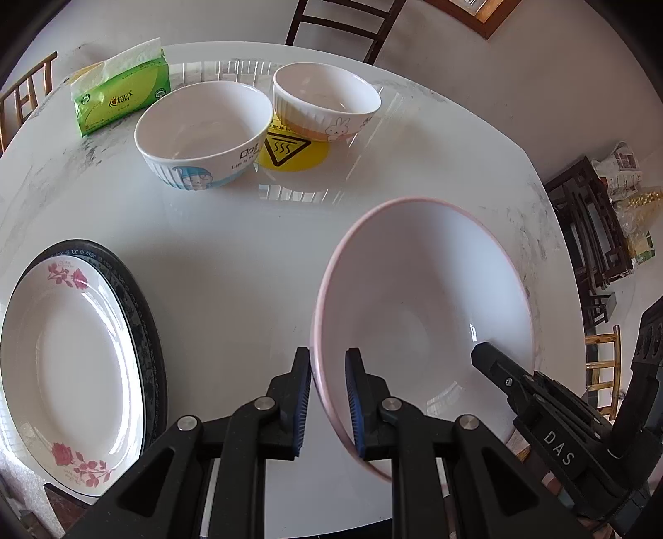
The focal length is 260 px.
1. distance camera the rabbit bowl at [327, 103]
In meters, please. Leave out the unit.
0.250
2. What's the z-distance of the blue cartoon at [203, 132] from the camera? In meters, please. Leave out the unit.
0.195
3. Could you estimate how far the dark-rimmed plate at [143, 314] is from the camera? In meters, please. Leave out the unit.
0.127
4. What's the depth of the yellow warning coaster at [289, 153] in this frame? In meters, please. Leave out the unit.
0.232
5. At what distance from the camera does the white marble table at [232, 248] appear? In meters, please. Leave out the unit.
0.188
